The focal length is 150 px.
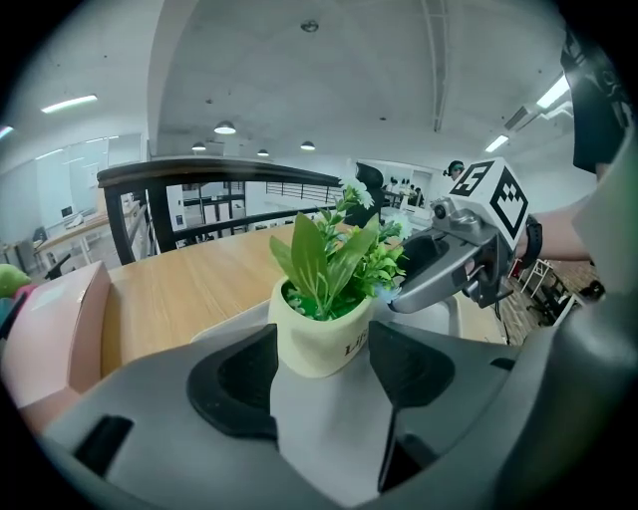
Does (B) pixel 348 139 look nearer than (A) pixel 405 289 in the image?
No

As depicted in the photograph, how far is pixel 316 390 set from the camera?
0.428 ft

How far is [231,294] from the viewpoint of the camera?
25.0 cm

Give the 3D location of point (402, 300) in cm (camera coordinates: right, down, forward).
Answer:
(7.3, 4.4, 12.2)

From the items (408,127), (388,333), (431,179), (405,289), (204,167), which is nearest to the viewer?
(388,333)

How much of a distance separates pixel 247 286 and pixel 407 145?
20.401ft

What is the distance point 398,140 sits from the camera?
4.198 meters

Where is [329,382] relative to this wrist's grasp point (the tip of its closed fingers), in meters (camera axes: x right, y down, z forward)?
(0.001, 0.093, 0.027)

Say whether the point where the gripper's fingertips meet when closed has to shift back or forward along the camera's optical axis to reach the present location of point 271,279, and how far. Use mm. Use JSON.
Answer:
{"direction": "forward", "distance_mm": 199}

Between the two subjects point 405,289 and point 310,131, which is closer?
point 405,289

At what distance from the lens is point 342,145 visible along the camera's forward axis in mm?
5130

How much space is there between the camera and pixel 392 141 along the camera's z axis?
14.183 ft

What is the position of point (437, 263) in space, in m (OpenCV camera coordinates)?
(0.110, 0.011, 0.122)

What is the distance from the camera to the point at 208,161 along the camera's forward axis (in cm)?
39.3

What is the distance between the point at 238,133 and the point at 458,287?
7.536 meters

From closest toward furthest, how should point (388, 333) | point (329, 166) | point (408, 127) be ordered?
1. point (388, 333)
2. point (408, 127)
3. point (329, 166)

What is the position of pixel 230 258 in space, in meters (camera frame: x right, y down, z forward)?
(-0.238, 0.018, 0.361)

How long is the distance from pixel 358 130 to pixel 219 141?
5323 mm

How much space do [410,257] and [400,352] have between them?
15.3 cm

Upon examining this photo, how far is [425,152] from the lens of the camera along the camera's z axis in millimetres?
3963

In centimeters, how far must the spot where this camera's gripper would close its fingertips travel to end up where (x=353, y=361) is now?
10.3

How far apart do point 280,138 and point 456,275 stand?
786.8cm

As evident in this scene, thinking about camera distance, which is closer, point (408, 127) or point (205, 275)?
point (205, 275)

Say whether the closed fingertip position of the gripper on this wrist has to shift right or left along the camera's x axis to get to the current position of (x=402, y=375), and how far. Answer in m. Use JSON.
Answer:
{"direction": "right", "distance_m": 0.033}

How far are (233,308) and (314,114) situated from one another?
614.4cm

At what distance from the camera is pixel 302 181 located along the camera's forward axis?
31.55 inches

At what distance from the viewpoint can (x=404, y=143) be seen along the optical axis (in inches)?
163.87
